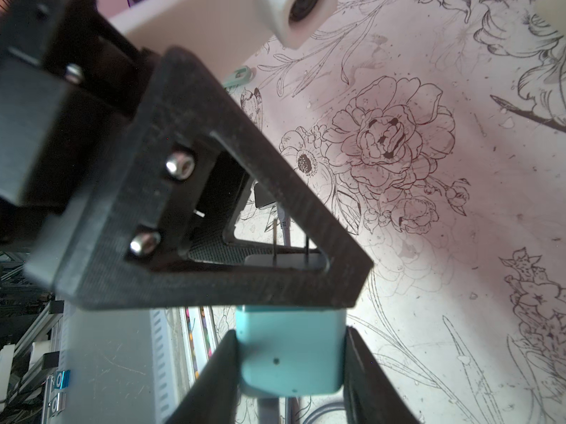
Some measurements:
How far is point 262,369 from where the picture was taken, in cm?
8.2 cm.
What's the depth to point 426,345, in cm?
16.0 cm.
Is it point 132,245 or point 498,168 that's farther from the camera?
Point 498,168.
Estimate the distance between the camera and point 427,198. Give it in cm.
17.7 cm.
depth from camera for point 408,253
Give it in cm.
17.7 cm.
depth of point 474,23
Give it in cm.
17.9 cm.
